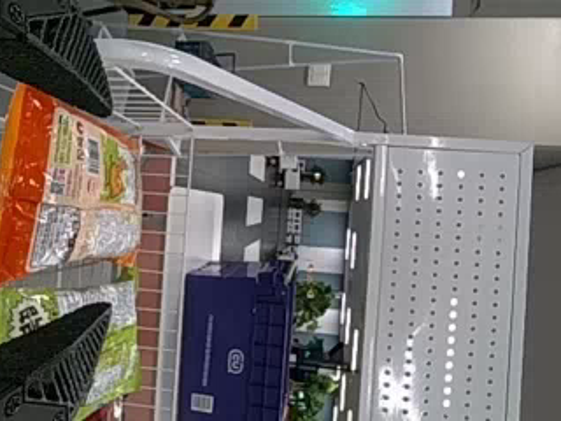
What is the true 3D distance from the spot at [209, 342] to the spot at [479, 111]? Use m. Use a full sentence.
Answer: A straight line from the spot at [209, 342] to the spot at [479, 111] would be 1.83 m long.
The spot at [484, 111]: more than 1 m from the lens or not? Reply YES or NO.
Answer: YES.
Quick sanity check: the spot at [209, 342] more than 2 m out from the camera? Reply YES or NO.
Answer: NO.
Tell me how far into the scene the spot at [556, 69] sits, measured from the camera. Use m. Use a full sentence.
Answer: From the lens, the spot at [556, 69] is about 2.04 m away.
